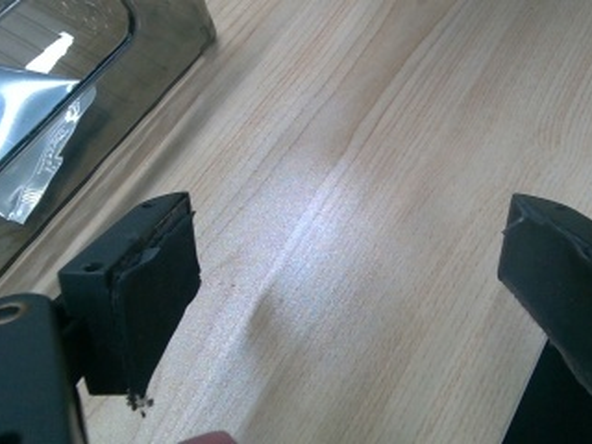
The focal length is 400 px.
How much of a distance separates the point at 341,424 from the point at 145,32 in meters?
0.149

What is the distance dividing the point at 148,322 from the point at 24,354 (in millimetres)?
23

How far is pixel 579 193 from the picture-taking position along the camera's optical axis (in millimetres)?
137

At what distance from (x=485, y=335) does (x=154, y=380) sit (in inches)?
4.26

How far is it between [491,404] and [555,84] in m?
0.125

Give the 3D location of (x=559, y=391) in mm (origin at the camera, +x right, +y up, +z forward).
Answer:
(81, -52, 117)

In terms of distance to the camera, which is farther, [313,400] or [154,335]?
[313,400]

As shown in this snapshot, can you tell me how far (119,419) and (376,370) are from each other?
3.27 inches

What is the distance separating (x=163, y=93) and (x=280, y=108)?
4.9 centimetres

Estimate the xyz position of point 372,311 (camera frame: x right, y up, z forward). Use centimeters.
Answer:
(2.6, -3.0, 13.2)

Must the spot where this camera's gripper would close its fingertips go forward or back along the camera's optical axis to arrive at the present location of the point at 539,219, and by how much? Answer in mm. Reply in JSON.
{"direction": "back", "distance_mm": 27}

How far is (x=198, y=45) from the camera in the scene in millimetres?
173

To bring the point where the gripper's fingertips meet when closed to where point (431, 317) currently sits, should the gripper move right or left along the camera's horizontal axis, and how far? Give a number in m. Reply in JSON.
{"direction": "right", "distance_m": 0.027}

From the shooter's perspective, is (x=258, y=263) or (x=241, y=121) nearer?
(x=258, y=263)

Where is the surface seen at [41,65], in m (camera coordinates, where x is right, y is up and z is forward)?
(-0.112, 0.069, 0.185)

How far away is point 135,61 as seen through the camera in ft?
0.494

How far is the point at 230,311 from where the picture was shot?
138mm

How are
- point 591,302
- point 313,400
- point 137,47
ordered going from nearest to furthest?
point 591,302
point 313,400
point 137,47

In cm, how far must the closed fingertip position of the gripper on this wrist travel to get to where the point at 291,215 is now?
4.2

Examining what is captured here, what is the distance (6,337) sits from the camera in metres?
0.063

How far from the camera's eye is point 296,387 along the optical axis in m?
0.127

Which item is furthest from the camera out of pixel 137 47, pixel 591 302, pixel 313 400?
pixel 137 47

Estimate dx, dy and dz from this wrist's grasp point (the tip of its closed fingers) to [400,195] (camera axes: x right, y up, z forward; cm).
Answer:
(2.1, 1.2, 3.5)

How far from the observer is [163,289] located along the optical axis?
3.36 inches

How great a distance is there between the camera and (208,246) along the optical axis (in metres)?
0.148

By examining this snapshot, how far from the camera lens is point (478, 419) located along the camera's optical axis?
0.384ft

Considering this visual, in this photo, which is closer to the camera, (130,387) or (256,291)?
(130,387)
